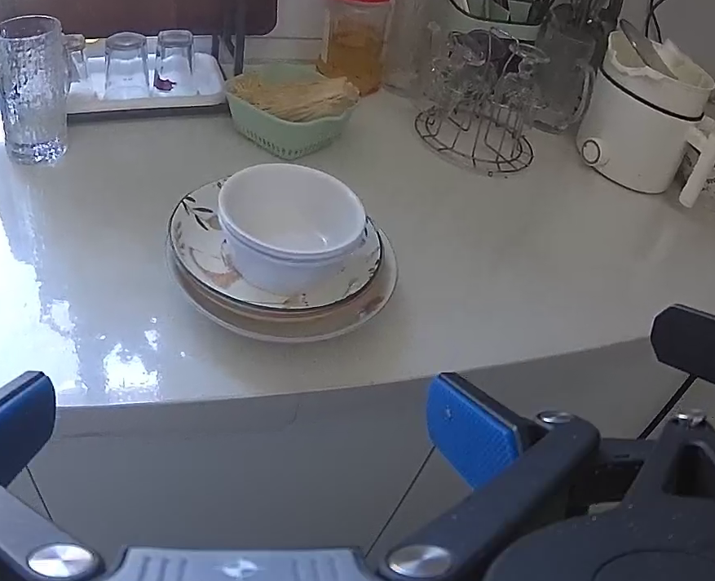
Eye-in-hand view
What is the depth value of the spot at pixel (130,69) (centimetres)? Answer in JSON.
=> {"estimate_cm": 71.5}
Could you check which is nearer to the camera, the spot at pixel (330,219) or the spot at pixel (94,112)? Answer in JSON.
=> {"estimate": "spot at pixel (330,219)"}
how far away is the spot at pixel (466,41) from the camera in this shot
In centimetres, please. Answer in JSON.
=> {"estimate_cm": 74.4}
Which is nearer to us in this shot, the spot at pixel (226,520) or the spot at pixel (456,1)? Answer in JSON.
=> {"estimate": "spot at pixel (226,520)"}
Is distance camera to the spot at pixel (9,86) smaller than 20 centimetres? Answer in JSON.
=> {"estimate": false}
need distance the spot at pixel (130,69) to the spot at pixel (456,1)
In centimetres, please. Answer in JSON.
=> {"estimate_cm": 46.8}
